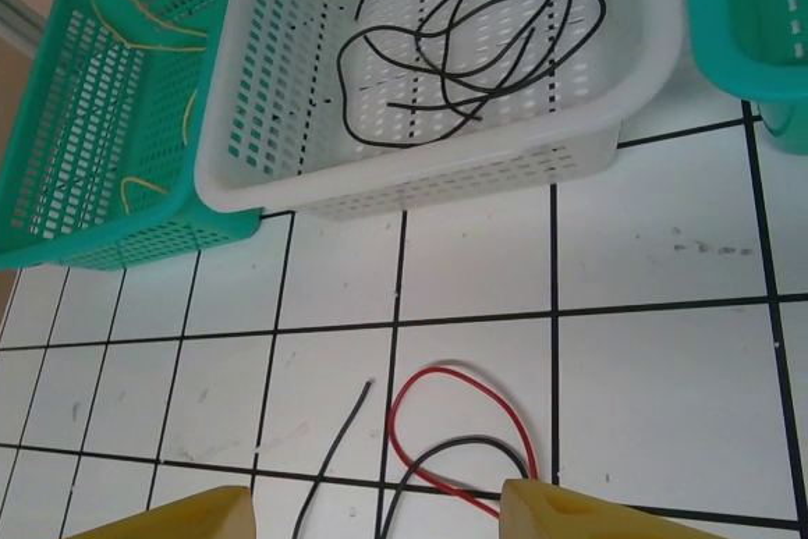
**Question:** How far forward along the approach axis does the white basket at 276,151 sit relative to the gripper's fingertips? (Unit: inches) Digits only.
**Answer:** 12.6

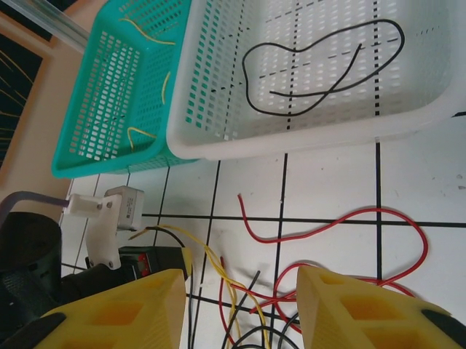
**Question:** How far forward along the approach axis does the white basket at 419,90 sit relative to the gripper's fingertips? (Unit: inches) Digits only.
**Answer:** 8.1

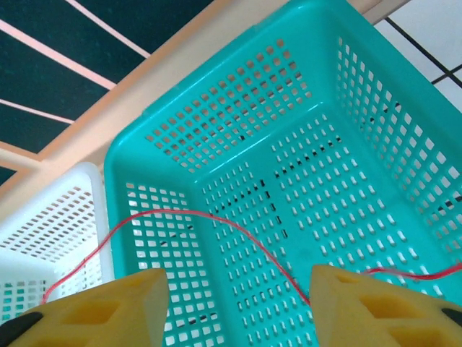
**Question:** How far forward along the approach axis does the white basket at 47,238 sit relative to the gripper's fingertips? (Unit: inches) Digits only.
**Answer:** 9.5

